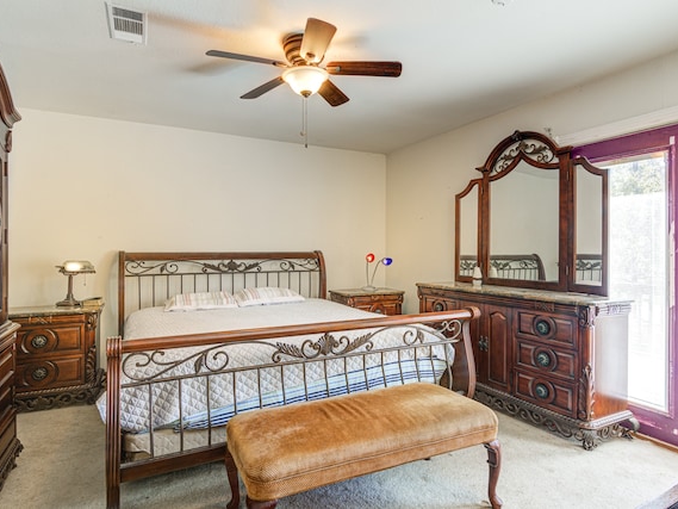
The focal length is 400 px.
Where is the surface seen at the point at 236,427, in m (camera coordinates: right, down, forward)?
(-0.46, 0.78, 1.80)

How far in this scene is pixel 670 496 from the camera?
1486 millimetres

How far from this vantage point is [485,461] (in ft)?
8.13

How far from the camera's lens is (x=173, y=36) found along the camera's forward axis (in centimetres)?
251

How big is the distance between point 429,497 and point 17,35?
12.0ft

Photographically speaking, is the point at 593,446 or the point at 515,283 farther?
the point at 515,283

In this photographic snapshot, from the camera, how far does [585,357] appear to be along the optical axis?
2646 millimetres

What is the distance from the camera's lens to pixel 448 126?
431cm

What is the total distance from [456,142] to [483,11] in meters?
2.21

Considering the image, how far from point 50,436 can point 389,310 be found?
3.41 m

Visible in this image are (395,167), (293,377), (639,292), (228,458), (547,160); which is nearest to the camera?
(228,458)

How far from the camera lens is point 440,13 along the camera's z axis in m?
2.25

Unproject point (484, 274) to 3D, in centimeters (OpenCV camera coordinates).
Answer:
(144, 20, 392)

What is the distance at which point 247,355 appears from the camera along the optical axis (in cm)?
232

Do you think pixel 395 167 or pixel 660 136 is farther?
pixel 395 167

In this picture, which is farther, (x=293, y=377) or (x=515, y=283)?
(x=515, y=283)

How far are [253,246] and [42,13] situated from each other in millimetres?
2873

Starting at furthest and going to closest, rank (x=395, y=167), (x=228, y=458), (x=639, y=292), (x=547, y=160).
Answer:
(x=395, y=167), (x=547, y=160), (x=639, y=292), (x=228, y=458)

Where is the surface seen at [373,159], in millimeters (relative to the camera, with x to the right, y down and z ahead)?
(485, -1327, 5543)

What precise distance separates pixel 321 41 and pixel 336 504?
248cm

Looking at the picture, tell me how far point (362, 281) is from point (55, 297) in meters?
3.47

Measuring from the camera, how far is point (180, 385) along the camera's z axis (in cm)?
203

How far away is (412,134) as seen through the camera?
15.1 ft
